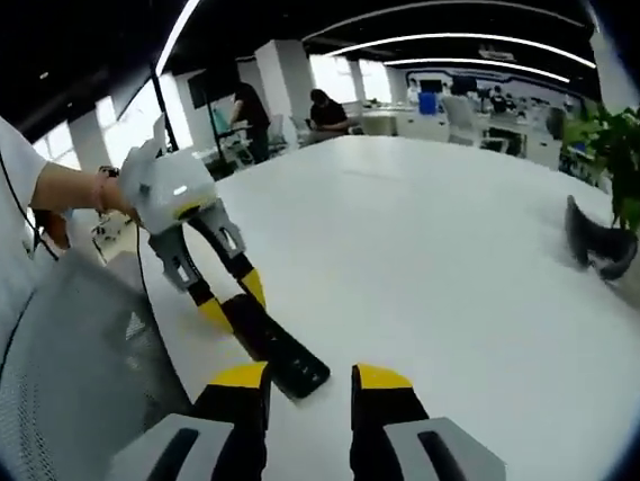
Which one is more in the foreground, pixel x=179, y=97 or pixel x=223, y=142?
pixel x=223, y=142
Find the depth of pixel x=308, y=76. Answer in metres. No need to be exact. Just the number.
3.1
Pixel x=396, y=160 is how far from the camera (metres)? No need to be exact. Just the number.
0.7
depth from camera for pixel x=250, y=142
Answer in metres. No need to be exact. Just the number.
2.1
Which has the lower depth value, pixel x=116, y=309 or pixel x=158, y=181?
pixel x=158, y=181
I need the actual distance from pixel x=116, y=309 to pixel x=223, y=142, not the on-screen one. Answer in metres. No need to be exact. Just the number.
2.1
